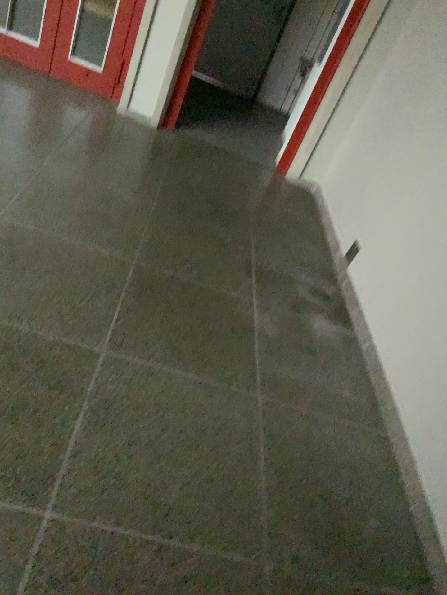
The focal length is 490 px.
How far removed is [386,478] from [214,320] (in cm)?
100

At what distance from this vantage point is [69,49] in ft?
13.3

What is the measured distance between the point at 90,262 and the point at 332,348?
1290 millimetres

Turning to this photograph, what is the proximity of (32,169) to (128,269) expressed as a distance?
3.16 feet

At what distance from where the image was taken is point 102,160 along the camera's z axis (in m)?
3.26

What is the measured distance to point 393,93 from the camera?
11.3ft

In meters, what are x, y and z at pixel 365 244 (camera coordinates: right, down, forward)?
(0.91, -0.30, 3.15)

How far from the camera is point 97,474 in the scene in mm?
1530

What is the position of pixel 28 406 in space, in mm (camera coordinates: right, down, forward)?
(-643, 382, 1625)

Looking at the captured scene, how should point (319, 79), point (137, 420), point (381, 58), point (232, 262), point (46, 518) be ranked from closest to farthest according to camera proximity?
1. point (46, 518)
2. point (137, 420)
3. point (232, 262)
4. point (381, 58)
5. point (319, 79)

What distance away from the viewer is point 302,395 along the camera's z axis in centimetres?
218

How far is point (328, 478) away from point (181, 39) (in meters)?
3.38

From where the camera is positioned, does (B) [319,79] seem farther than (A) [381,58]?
Yes

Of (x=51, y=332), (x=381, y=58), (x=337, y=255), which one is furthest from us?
(x=381, y=58)

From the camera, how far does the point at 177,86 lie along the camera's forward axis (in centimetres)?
405

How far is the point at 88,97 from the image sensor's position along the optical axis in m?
4.07

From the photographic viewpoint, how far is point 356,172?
3.67 m

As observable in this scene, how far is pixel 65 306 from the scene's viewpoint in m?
2.05

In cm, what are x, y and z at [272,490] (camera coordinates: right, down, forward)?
(17, 70, 172)

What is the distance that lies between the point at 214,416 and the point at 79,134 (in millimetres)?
2430

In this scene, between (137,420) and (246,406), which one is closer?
(137,420)

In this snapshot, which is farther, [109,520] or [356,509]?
[356,509]

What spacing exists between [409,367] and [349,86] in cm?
263
